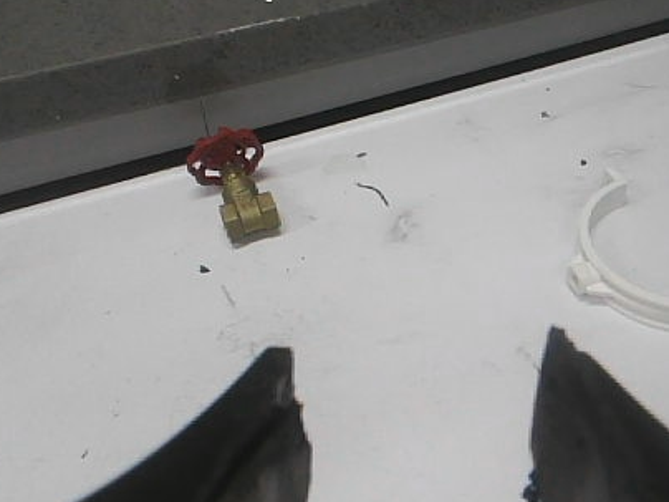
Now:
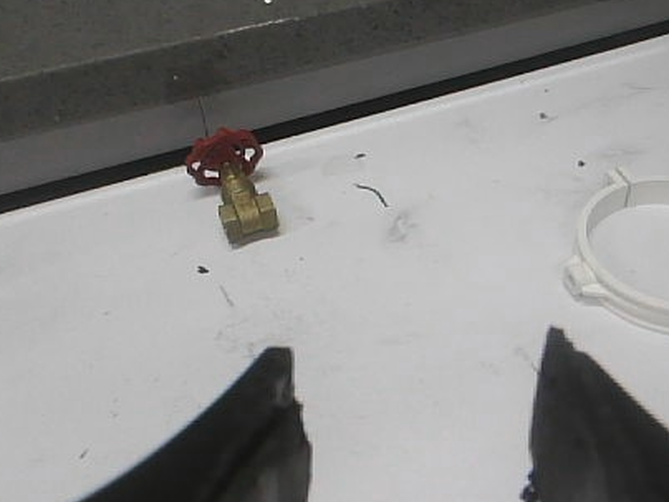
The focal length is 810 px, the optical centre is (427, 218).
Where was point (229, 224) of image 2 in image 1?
[230, 223]
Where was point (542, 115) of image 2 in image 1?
[544, 113]
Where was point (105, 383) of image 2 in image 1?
[106, 383]
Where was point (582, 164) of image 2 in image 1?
[584, 163]
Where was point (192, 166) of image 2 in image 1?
[194, 165]
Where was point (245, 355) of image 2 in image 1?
[247, 355]
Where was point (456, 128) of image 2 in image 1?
[457, 127]
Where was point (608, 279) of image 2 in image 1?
[612, 277]
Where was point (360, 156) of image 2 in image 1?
[361, 155]
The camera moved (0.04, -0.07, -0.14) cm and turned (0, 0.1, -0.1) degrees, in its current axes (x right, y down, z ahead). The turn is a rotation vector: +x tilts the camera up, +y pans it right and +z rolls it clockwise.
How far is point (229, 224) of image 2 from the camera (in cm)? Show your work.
Match in image 1: (230, 223)
Lens distortion: small
Without the rotation = (230, 223) rotated by (0, -0.1, 0.1) degrees = (228, 223)
Shift in x = 228 - 229 = -1 px, too small to triangulate
Estimated depth: about 51.0 cm
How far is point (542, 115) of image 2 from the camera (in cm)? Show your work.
Match in image 1: (544, 113)
Lens distortion: small
Without the rotation = (544, 113) rotated by (0, -0.1, 0.1) degrees = (543, 113)
Shift in y = 113 - 115 = -2 px, too small to triangulate
Estimated depth: about 62.3 cm
